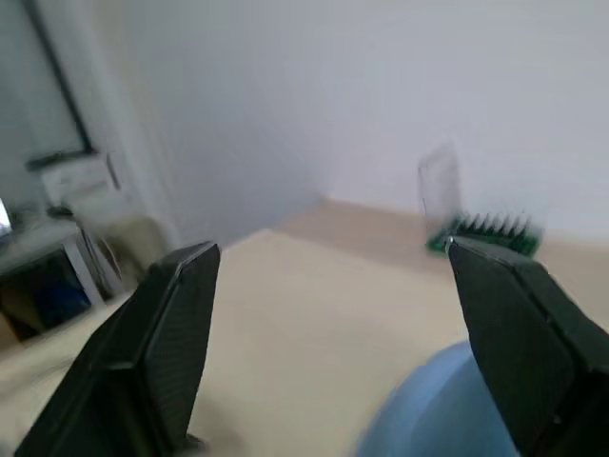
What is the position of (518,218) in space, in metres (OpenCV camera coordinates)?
(0.359, -0.016, 0.615)

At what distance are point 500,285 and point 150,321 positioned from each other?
0.07 metres

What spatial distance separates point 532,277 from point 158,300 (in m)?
0.07

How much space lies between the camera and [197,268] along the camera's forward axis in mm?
82

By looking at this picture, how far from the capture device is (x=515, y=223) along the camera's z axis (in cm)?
58.6

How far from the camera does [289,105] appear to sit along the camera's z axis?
0.88 meters

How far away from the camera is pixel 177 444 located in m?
0.07

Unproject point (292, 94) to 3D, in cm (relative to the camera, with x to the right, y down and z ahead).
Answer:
(-1.7, -30.5, 85.6)

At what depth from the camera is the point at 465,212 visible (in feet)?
2.18

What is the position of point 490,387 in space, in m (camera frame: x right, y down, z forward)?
(0.041, 0.034, 0.080)

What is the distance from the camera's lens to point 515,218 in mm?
618

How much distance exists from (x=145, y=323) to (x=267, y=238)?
2.402 ft

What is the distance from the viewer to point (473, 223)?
616 mm

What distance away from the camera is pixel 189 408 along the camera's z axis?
0.07m

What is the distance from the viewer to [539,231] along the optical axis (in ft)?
1.86
